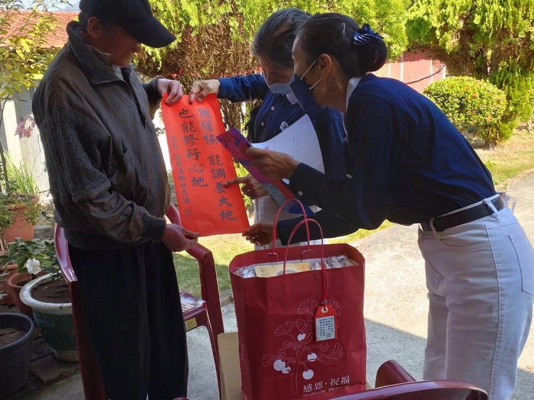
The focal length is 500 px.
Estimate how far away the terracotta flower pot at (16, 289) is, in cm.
317.6
